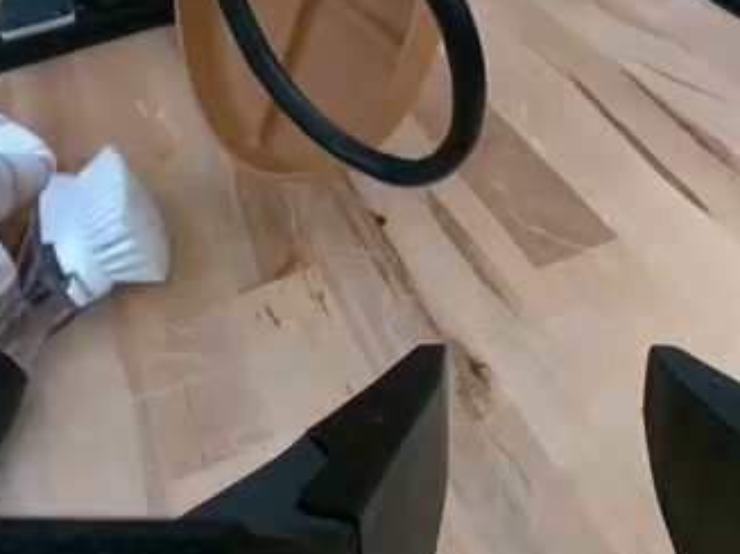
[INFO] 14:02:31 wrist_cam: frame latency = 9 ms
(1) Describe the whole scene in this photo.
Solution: The photo looks at a light wooden surface with darker streaks and some scratches. A tan rounded object and a black loop are near the top, and a brush with white bristles is on the left. Two dark gripper fingers reach in from the bottom.
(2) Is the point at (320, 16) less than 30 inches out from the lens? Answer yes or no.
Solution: yes
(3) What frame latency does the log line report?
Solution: 9 ms
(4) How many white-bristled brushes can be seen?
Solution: Just one
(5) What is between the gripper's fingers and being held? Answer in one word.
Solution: Nothing
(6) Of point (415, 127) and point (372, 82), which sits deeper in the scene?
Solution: Point (415, 127) sits farther back.
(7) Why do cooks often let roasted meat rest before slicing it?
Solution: Resting helps the meat keep more of its juices when it is cut.
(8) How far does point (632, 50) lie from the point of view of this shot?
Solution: Approximately 17.4 inches.
